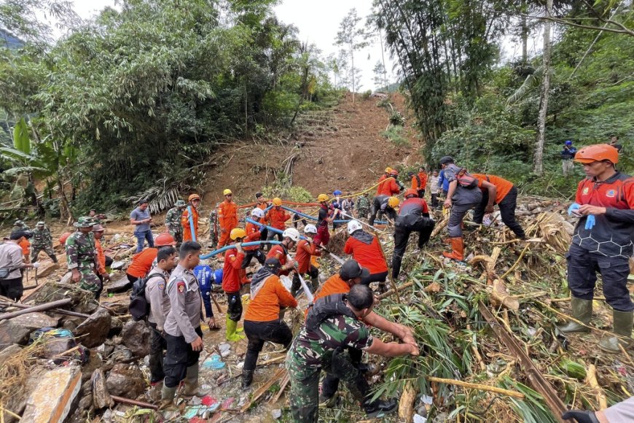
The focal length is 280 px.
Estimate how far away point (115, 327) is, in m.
4.07
